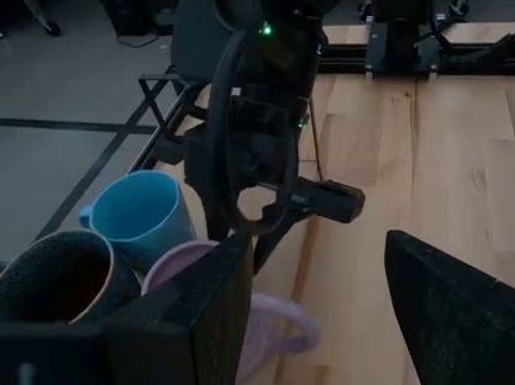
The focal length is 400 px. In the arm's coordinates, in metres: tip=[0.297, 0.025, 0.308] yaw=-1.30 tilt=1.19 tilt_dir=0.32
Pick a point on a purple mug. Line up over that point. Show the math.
Purple mug: at (266, 343)
Spot straight below the gripper: below the image
Error right in the image ≈ -0.069 m
Error up in the image ≈ 0.115 m
Image right, in the arm's axes = (cos(yaw), sin(yaw)) = (cos(-1.30), sin(-1.30)) = (0.267, -0.964)
Image up, in the arm's axes = (-sin(yaw), cos(yaw)) = (0.964, 0.267)
Move = error right × image right + error up × image up = -0.069 × (0.267, -0.964) + 0.115 × (0.964, 0.267) = (0.092, 0.097) m
Target = tip + move = (0.297, 0.025) + (0.092, 0.097) = (0.389, 0.122) m
Distance to move = √(0.092² + 0.097²) = 0.134 m
Already lined up (within 0.02 m)? 0.134 ≥ 0.02, so no
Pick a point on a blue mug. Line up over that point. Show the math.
Blue mug: at (136, 214)
Spot straight below the gripper: below the image
Error right in the image ≈ -0.196 m
Error up in the image ≈ 0.220 m
Image right, in the arm's axes = (cos(yaw), sin(yaw)) = (cos(-1.30), sin(-1.30)) = (0.267, -0.964)
Image up, in the arm's axes = (-sin(yaw), cos(yaw)) = (0.964, 0.267)
Move = error right × image right + error up × image up = -0.196 × (0.267, -0.964) + 0.220 × (0.964, 0.267) = (0.160, 0.248) m
Target = tip + move = (0.297, 0.025) + (0.160, 0.248) = (0.457, 0.273) m
Distance to move = √(0.160² + 0.248²) = 0.295 m
Already lined up (within 0.02 m)? 0.295 ≥ 0.02, so no
